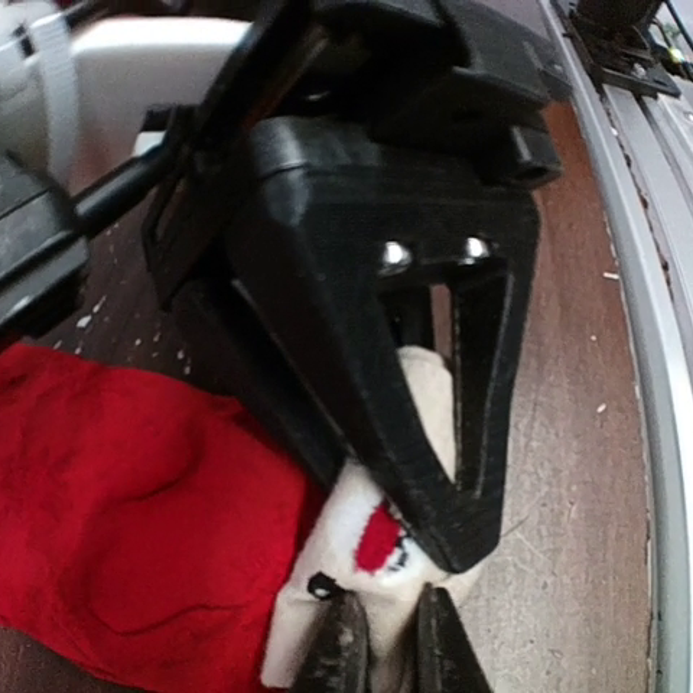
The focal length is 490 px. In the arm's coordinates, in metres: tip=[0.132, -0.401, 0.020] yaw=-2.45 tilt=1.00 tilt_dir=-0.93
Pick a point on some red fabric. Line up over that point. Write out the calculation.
Red fabric: at (110, 511)
Going straight down, the gripper lands at: (386, 611)
Error right in the image ≈ -0.068 m
Error up in the image ≈ 0.017 m
Image right, in the arm's axes = (cos(yaw), sin(yaw)) = (cos(-2.45), sin(-2.45)) = (-0.770, -0.638)
Image up, in the arm's axes = (-sin(yaw), cos(yaw)) = (0.638, -0.770)
Move = error right × image right + error up × image up = -0.068 × (-0.770, -0.638) + 0.017 × (0.638, -0.770) = (0.063, 0.030) m
Target = tip + move = (0.132, -0.401) + (0.063, 0.030) = (0.195, -0.371) m
Distance to move = √(0.063² + 0.030²) = 0.070 m
Already lined up (within 0.02 m)? 0.070 ≥ 0.02, so no
